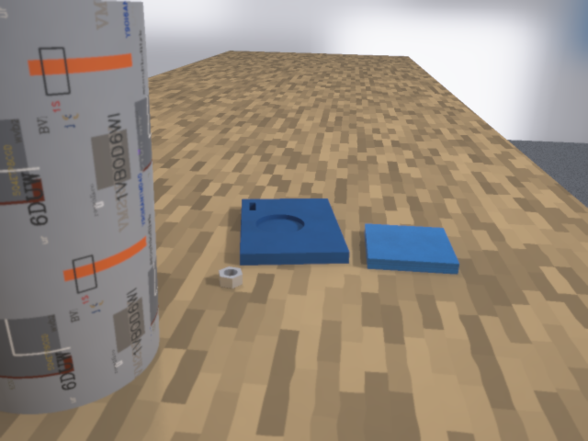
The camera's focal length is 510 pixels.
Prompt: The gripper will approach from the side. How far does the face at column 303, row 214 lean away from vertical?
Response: about 89 degrees

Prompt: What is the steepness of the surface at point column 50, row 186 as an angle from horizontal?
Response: about 88 degrees

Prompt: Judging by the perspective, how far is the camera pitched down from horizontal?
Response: about 23 degrees

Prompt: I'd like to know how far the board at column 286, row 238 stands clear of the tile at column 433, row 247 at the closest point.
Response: about 1.1 centimeters

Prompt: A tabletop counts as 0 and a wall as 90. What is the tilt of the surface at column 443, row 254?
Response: about 0 degrees

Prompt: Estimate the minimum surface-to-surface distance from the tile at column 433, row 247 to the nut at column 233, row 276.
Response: about 7.8 centimeters

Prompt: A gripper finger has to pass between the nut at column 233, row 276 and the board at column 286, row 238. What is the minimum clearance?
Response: about 1.5 centimeters

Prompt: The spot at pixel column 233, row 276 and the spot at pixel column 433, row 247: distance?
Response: about 13.1 centimeters

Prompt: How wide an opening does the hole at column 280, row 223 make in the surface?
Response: about 3.4 centimeters

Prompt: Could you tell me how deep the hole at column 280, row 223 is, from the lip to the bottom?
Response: about 0.4 centimeters

